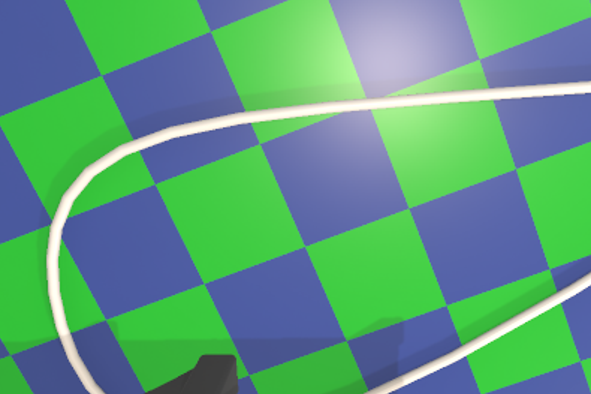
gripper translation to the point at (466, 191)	Right 2 cm, up 2 cm, forward 10 cm
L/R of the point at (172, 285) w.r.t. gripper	Left
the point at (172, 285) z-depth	27 cm
